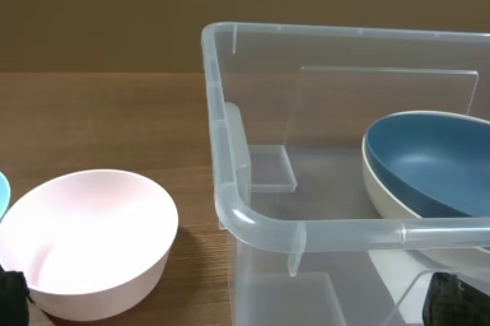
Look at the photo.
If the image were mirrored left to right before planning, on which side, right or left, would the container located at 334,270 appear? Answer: Left
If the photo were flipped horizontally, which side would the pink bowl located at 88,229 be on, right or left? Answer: Right
